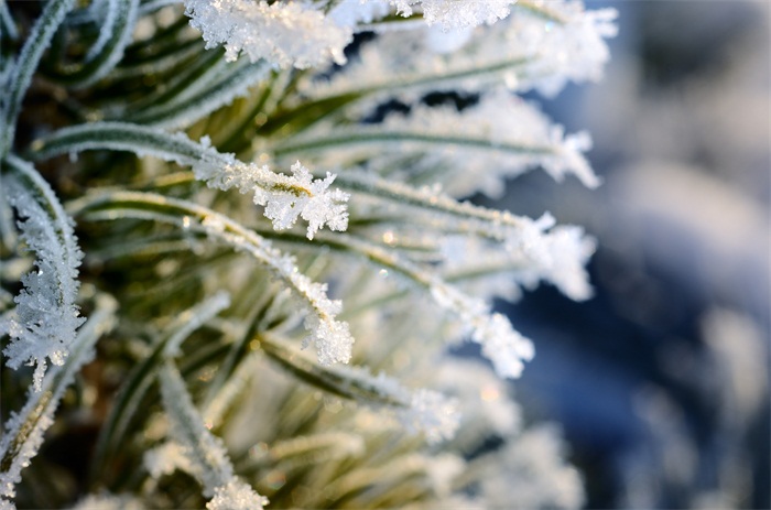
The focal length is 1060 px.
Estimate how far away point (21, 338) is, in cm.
7.5
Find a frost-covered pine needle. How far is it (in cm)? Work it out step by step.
Location: (217, 171)
Endpoints: (34, 142), (347, 210)
Apparent size = sqrt((347 - 34)^2 + (210 - 142)^2) = 320 px
Actual size ≈ 2.3 cm
Distance from the camera = focal length * actual size / apparent size = 1060 * 2.3 / 320 = 7.6 cm
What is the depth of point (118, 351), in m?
0.12
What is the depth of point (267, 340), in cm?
9.9
